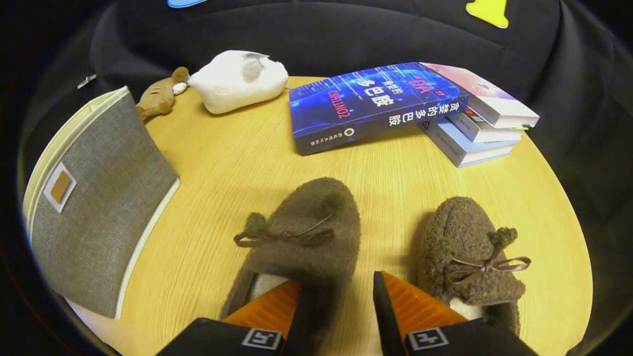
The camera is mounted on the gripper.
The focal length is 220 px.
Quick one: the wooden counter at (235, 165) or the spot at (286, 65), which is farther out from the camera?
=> the spot at (286, 65)
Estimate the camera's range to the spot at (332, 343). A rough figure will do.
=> 14 centimeters
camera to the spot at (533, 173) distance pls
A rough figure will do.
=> 27 centimeters
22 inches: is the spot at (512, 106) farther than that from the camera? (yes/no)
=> no
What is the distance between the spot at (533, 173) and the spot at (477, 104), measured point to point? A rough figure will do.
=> 20 centimeters
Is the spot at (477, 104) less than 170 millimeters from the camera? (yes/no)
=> no
